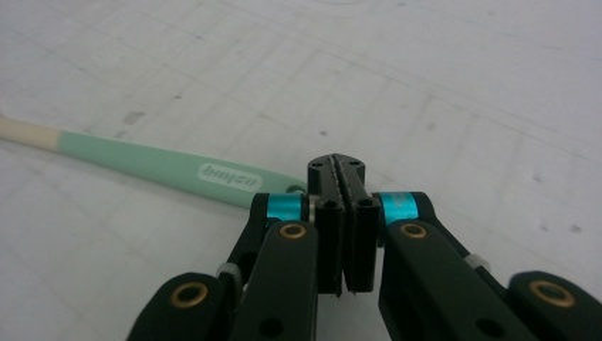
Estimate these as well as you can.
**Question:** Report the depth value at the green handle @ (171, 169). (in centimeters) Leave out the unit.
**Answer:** 11.6

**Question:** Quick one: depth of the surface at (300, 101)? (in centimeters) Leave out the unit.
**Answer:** 13.9

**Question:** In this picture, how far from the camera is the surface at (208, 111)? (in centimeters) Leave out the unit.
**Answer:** 13.7

